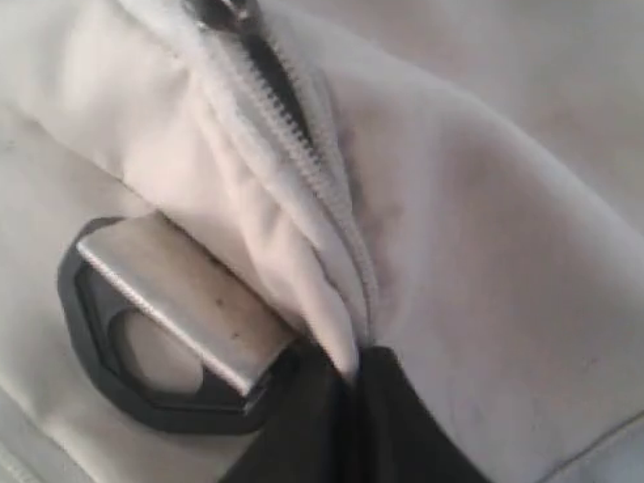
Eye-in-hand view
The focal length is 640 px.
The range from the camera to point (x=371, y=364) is 10.7 cm.
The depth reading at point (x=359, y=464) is 10.5 cm.
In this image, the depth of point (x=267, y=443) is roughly 8.5 cm.
